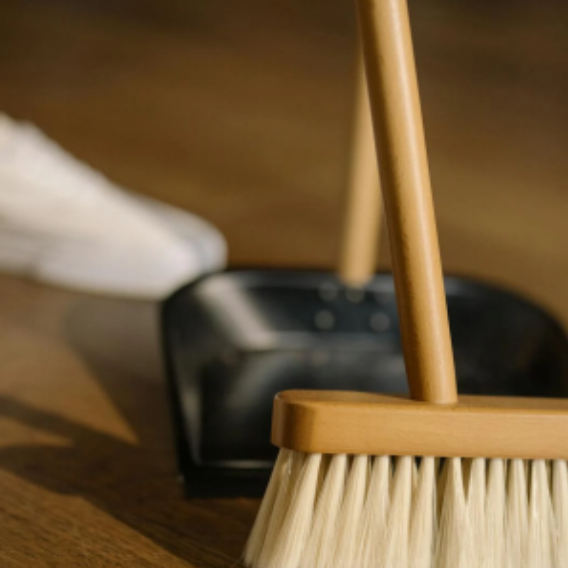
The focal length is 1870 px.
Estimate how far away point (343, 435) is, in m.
1.004
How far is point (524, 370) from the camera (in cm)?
129.9
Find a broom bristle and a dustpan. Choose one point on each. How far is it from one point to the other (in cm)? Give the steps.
Broom bristle: pixel (482, 526), depth ≈ 102.8 cm
Dustpan: pixel (333, 343), depth ≈ 136.4 cm
Difference across the image ≈ 13.7 cm
Depth difference = 136.4 - 102.8 = 33.6 cm
Distance = √(difference across the image² + depth difference²) = √(13.7² + 33.6²) = 36.3 cm
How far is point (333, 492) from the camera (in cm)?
101.2
